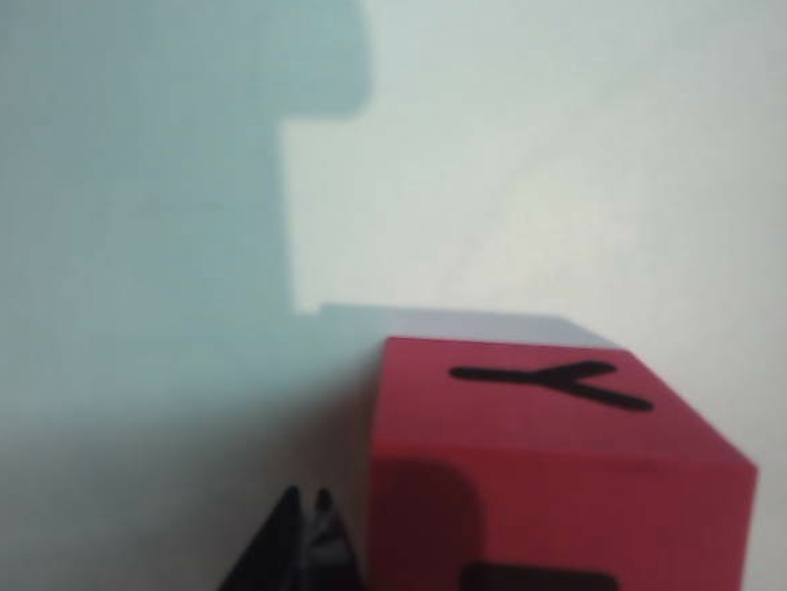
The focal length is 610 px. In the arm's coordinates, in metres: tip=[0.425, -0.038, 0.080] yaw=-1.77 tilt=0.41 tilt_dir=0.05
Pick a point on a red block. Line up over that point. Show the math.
Red block: at (538, 468)
Going straight down, the gripper lands at: (346, 416)
Gap right in the picture ~ 0.034 m
Gap up in the picture ~ 0.012 m (as if seen from straight overhead; perspective puts the point's pixel below the landing spot)
Picture right, in the arm's axes = (cos(yaw), sin(yaw)) = (cos(-1.77), sin(-1.77)) = (-0.198, -0.980)
Picture up, in the arm's axes = (-sin(yaw), cos(yaw)) = (0.980, -0.198)
Move = gap right * picture right + gap up * picture up = 0.034 * (-0.198, -0.980) + 0.012 * (0.980, -0.198) = (0.005, -0.036) m
Goal = tip + move = (0.425, -0.038) + (0.005, -0.036) = (0.430, -0.074) m
Distance to move = sqrt(0.005**2 + (-0.036)**2) = 0.036 m
Lined up before moving (within 0.02 m)? 0.036 >= 0.02, so no
